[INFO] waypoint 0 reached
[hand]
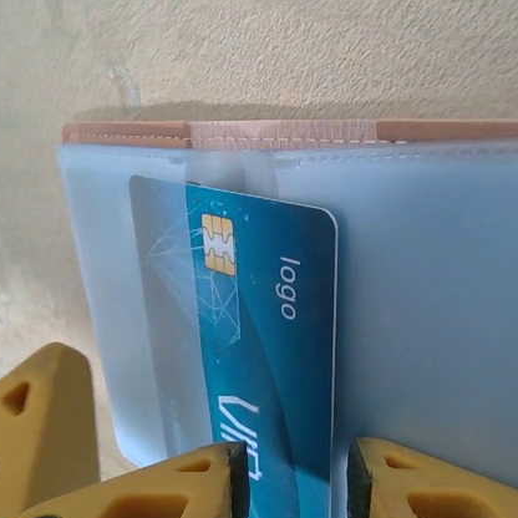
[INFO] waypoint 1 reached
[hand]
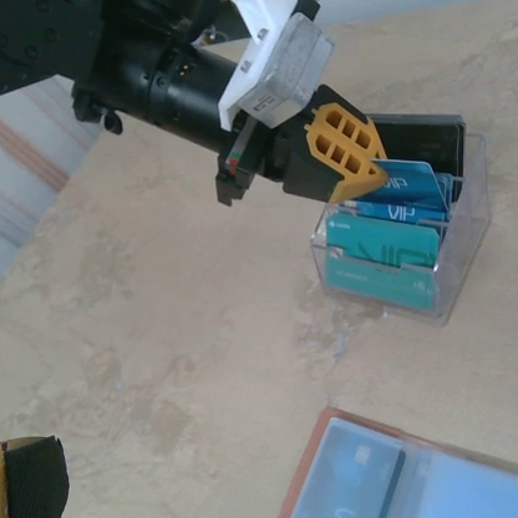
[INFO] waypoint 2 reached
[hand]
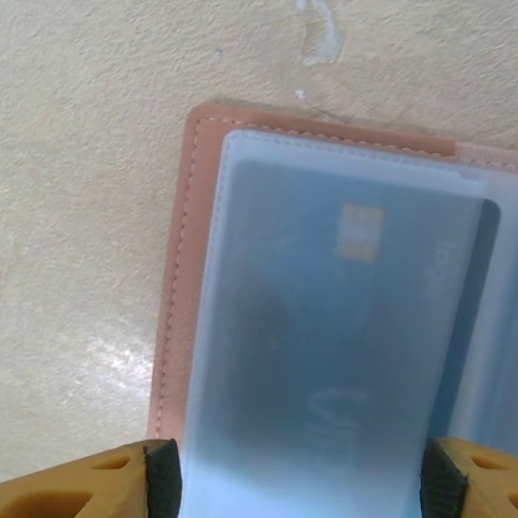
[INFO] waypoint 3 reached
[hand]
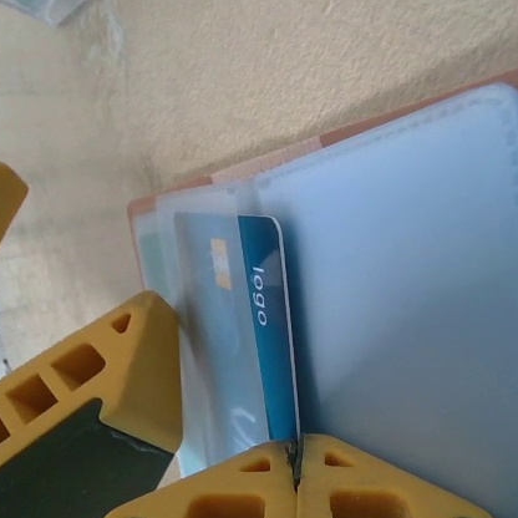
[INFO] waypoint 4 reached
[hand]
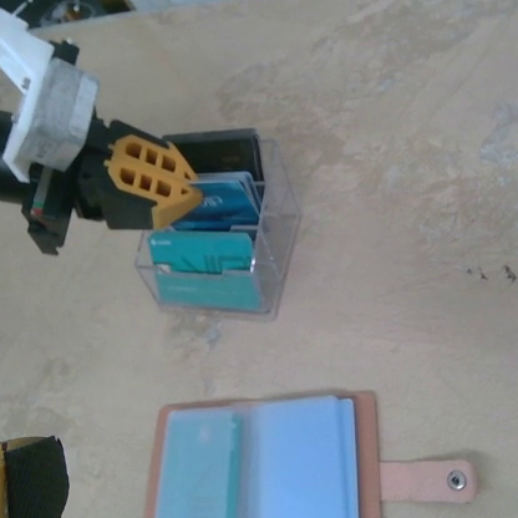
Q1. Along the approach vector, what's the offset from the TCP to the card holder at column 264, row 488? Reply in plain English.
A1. 14.5 centimetres from the fingertips.

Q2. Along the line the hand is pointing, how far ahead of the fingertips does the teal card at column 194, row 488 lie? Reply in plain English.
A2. About 15.7 centimetres.

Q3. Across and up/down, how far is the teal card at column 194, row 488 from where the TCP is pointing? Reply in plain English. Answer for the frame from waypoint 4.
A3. Move 7.0 centimetres to the left and 19.1 centimetres down.

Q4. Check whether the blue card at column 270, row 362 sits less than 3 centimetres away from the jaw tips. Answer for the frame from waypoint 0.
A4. Yep.

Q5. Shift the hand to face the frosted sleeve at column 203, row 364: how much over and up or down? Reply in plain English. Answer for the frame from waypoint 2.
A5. That's 2.4 centimetres to the left and 0.2 centimetres up.

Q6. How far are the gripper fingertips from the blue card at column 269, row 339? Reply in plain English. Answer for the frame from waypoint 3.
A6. Around 2.4 centimetres to the blue card at column 269, row 339.

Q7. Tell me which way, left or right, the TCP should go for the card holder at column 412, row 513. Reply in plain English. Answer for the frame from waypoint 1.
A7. Right, no doubt.

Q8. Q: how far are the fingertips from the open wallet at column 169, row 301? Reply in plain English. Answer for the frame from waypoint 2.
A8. 5.0 centimetres, roughly.

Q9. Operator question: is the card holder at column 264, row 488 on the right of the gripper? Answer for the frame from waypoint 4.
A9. Nope.

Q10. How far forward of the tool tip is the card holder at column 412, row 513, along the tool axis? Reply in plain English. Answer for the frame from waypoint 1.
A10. 12.3 centimetres along the approach axis.

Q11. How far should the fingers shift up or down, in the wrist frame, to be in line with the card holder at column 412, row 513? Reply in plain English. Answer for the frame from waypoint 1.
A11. 17.0 centimetres down relative to the gripper axis.

